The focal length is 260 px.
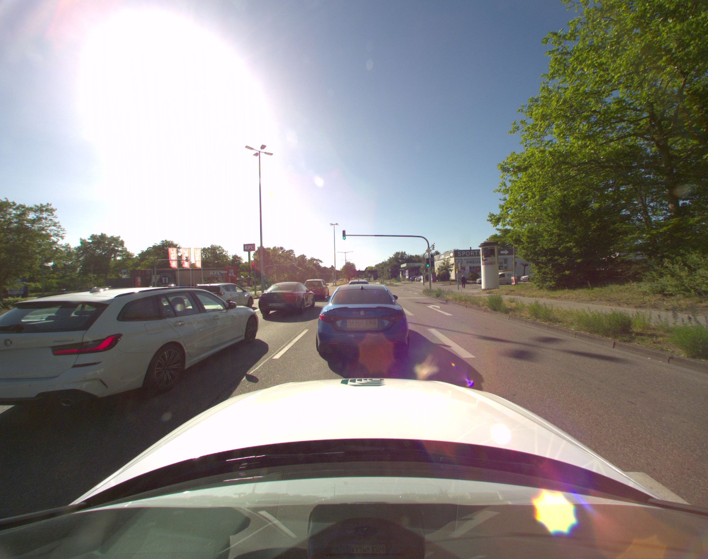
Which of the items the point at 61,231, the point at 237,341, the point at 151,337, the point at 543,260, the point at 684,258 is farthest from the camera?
the point at 61,231

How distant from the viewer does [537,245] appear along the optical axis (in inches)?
613

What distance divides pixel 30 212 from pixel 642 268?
39448 millimetres

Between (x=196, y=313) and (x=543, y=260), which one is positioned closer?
(x=196, y=313)

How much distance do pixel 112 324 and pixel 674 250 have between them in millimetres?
15648

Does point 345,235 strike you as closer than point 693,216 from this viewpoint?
No

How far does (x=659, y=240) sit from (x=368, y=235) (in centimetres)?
1819

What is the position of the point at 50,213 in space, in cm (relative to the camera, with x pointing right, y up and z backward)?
(-2611, 535, -2242)

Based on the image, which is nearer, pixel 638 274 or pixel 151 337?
pixel 151 337

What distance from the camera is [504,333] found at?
7.30 m

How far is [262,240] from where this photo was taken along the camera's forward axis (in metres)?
26.0

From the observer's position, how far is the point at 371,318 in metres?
4.79

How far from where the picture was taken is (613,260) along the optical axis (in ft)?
43.8

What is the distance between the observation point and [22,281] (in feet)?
39.1

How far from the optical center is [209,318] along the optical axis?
4.79 m

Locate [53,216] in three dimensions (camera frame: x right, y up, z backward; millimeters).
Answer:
(-25641, 5069, -22237)

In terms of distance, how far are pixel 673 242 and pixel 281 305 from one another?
1494 cm

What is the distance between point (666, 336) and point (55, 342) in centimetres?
888

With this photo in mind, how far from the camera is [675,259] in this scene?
9.40 metres

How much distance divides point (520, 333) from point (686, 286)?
678cm

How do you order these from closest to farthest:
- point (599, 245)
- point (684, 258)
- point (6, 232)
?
point (684, 258), point (599, 245), point (6, 232)

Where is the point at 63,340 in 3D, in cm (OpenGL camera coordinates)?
(-308, -65, -276)

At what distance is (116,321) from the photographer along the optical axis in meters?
3.18
